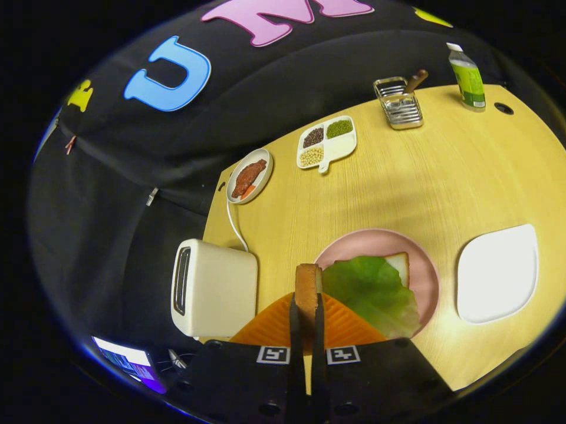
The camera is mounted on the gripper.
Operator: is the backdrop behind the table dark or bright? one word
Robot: dark
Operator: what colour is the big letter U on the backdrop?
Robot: light blue
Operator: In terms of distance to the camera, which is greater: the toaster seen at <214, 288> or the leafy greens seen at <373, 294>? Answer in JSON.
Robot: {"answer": "toaster"}
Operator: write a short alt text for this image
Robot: Fisheye wrist-camera view of a gripper over a plate of lettuce and bread on a wooden table, with a toaster to the left.
